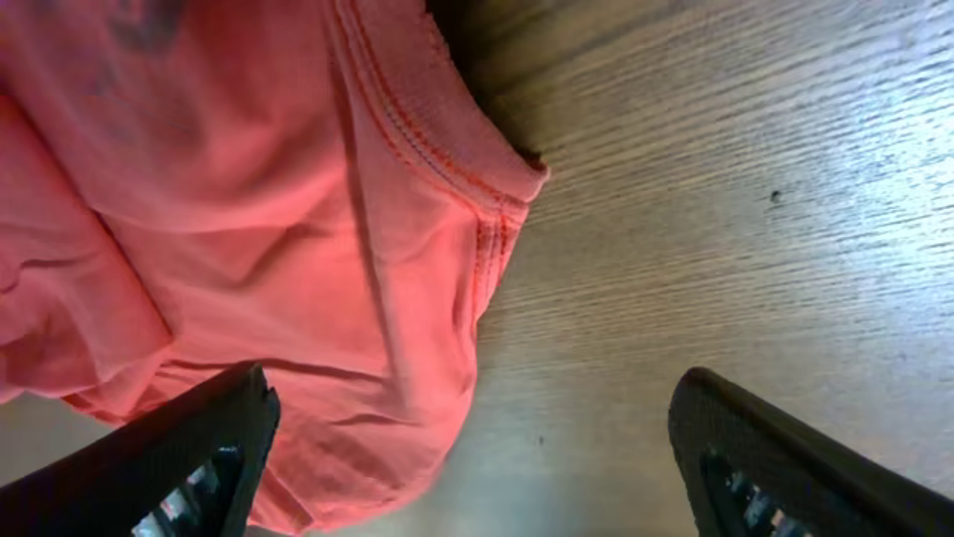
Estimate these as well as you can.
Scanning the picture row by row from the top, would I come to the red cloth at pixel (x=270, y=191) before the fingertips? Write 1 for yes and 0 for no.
1
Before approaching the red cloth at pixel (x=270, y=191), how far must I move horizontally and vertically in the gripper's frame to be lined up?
2.3 inches to the left, then 1.3 inches up
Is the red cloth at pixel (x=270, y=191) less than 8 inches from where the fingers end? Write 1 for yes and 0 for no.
1
